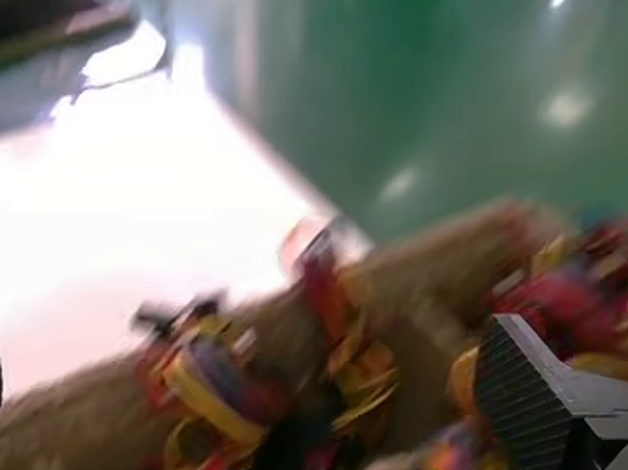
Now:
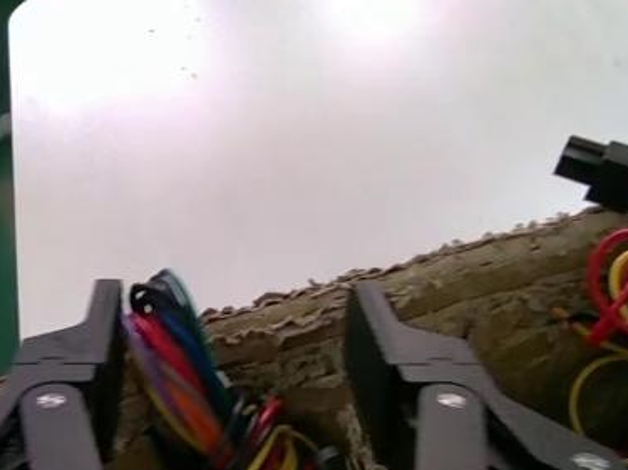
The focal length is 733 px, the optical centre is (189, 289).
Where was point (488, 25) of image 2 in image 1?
[188, 207]
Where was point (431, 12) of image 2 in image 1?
[147, 198]
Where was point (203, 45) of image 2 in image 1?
out of view
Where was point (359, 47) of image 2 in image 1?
[95, 227]
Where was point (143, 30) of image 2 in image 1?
out of view
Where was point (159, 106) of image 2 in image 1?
out of view
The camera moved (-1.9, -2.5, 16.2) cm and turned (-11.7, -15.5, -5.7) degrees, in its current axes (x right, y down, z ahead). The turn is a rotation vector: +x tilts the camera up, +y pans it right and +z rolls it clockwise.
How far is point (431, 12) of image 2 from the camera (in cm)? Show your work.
In image 1: (147, 198)
Lens distortion: small
With the camera's turn undone = (147, 198) rotated by (11.7, 15.5, 5.7) degrees = (369, 41)
Parallax in x = 369 - 431 = -62 px
Pixels from centre = 369 - 189 = 180 px
Depth = (focal length * move right - pixels from centre * move ahead) / parallax = (733 * (-1.9) - 180 * 16.2) / (-62) = (-1392.7 - 2916) / (-62) = -4308.7 / (-62) = 69.5 cm
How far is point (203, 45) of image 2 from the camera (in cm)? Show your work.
In image 1: out of view, so can't triangulate
Estimated depth: about 73.1 cm
